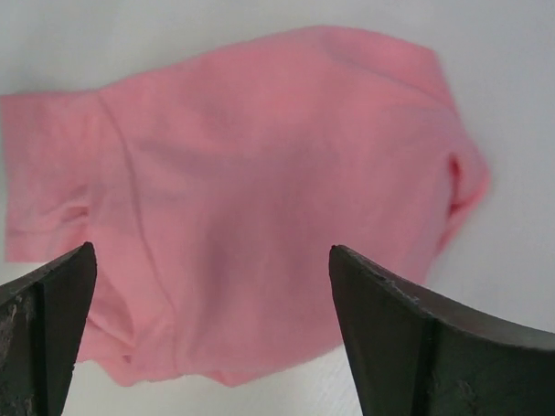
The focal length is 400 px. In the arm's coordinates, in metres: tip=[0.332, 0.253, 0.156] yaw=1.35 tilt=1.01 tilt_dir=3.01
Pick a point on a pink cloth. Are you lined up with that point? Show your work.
Pink cloth: pixel (274, 150)
Where the gripper would land if it went straight down: (240, 253)
Gap right in the image ≈ 0.022 m
Gap up in the image ≈ 0.074 m
Image right, in the arm's axes = (cos(yaw), sin(yaw)) = (cos(1.35), sin(1.35)) = (0.219, 0.976)
Image up, in the arm's axes = (-sin(yaw), cos(yaw)) = (-0.976, 0.219)
Move = gap right × image right + gap up × image up = 0.022 × (0.219, 0.976) + 0.074 × (-0.976, 0.219) = (-0.067, 0.038) m
Goal = tip + move = (0.332, 0.253) + (-0.067, 0.038) = (0.265, 0.291) m
Distance to move = √((-0.067)² + 0.038²) = 0.077 m
Lined up (within 0.02 m)? 0.077 ≥ 0.02, so no
